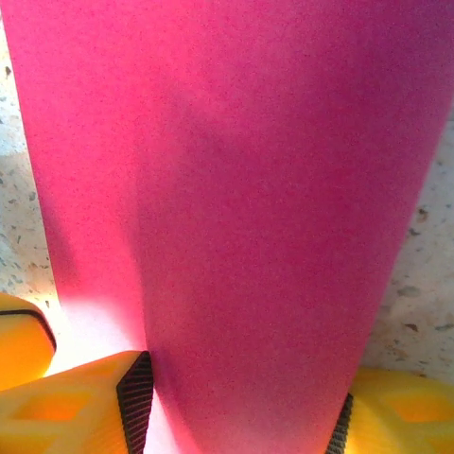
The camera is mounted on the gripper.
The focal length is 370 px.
**How should I move — left/right, up/down — so the gripper aims at the paper at 246,189? Measure in cm. Use signs: + is left and up.**
[-0.2, +4.9]

